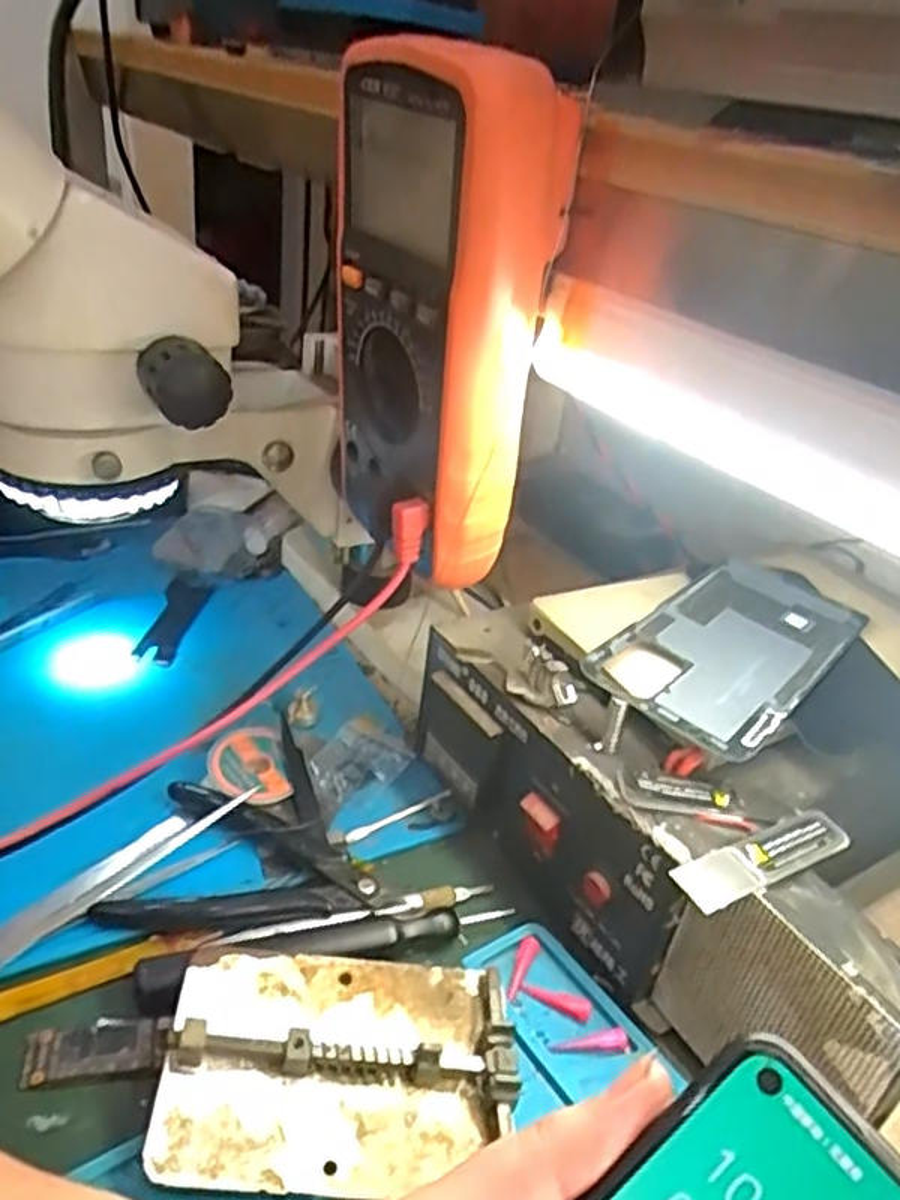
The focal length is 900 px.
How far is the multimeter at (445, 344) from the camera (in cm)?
32.3
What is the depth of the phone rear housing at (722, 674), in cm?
39.1
